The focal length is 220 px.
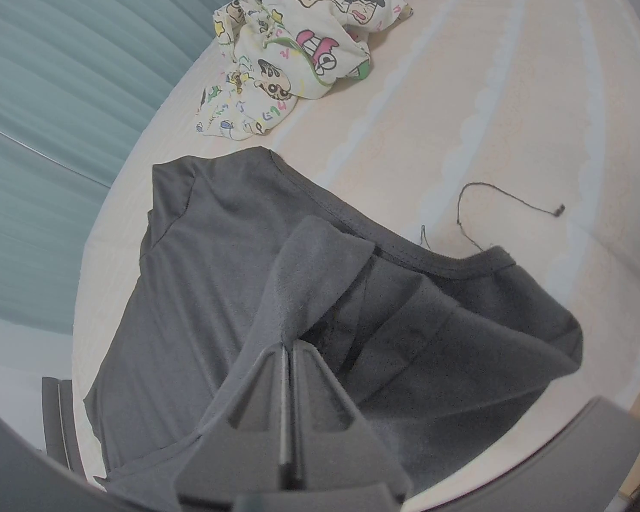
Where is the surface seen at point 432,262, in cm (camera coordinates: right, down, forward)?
(5.6, 0.4, 10.7)

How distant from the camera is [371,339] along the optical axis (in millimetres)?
112

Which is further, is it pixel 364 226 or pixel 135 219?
pixel 135 219

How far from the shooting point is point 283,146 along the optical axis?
0.624 ft

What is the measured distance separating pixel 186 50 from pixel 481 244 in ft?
5.462

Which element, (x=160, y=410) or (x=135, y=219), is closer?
(x=160, y=410)

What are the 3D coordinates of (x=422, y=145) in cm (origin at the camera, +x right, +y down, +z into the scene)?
(6.9, -6.9, 13.0)

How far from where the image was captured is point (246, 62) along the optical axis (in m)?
0.199

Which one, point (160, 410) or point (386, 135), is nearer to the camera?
point (386, 135)

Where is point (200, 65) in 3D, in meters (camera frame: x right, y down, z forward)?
(-0.437, -0.729, 0.585)

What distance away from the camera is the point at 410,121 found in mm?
137

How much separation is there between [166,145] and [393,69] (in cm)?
50.2

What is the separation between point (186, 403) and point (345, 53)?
1.084 ft

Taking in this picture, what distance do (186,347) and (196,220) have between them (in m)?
0.129

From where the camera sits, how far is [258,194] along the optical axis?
172 millimetres

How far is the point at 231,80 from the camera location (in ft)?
0.735

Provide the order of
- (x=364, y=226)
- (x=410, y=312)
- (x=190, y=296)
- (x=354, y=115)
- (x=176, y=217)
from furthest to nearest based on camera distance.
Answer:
(x=176, y=217)
(x=190, y=296)
(x=354, y=115)
(x=364, y=226)
(x=410, y=312)

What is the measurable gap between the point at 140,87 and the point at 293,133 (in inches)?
56.87

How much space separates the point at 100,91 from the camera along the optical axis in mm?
652

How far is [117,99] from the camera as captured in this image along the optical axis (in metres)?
0.746

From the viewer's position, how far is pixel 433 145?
12.6 cm

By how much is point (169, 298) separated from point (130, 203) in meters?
0.436

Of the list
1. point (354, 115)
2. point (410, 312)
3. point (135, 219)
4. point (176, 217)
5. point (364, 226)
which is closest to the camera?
point (410, 312)
